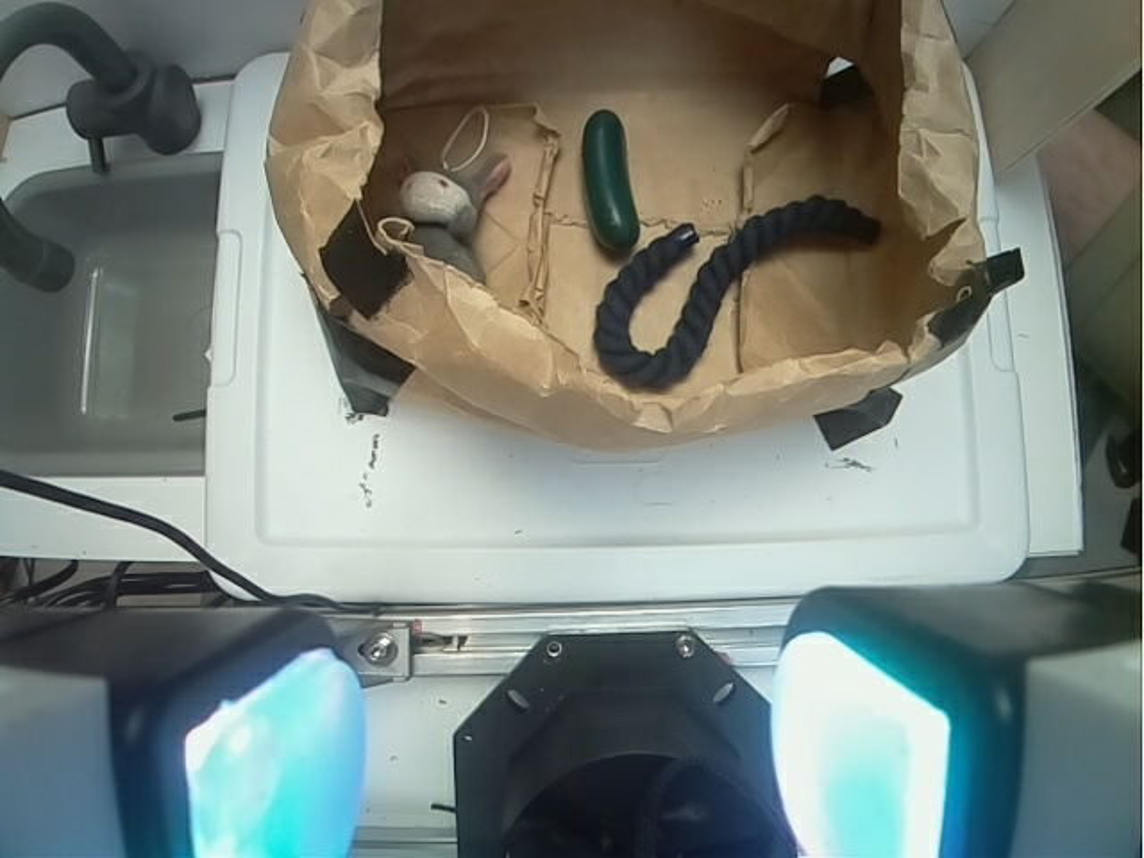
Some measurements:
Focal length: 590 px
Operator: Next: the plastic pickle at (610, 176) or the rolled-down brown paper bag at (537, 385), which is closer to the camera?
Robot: Should be the rolled-down brown paper bag.
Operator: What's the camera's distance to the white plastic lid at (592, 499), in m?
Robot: I'd estimate 0.284 m.
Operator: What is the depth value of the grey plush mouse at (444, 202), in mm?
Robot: It's about 256 mm away.
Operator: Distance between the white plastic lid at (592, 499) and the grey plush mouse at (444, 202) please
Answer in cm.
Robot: About 15.1 cm apart.
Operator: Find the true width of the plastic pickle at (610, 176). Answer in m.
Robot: 0.021 m, roughly.
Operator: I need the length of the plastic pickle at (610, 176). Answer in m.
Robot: My estimate is 0.074 m.
